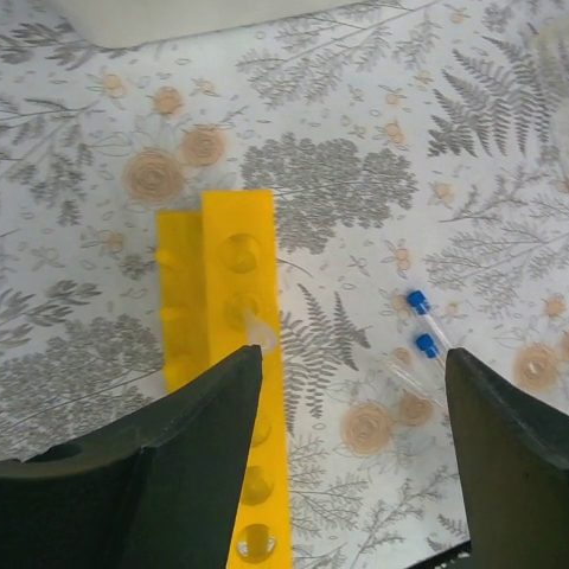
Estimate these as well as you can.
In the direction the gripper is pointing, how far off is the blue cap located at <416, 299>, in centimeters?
The blue cap located at <416, 299>: 15.9 cm.
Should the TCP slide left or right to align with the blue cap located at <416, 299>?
Should be right.
